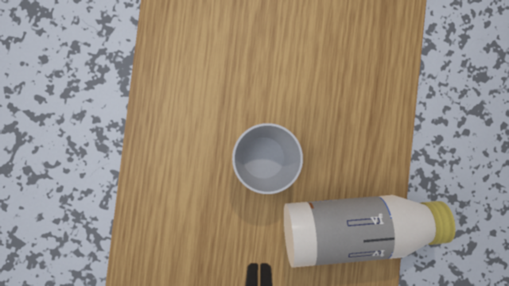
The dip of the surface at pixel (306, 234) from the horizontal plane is 11°.
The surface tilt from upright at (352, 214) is 50°.
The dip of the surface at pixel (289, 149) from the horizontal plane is 74°.
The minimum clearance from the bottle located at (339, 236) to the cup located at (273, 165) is 1.3 centimeters.
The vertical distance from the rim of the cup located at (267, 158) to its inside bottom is 3.4 centimeters.
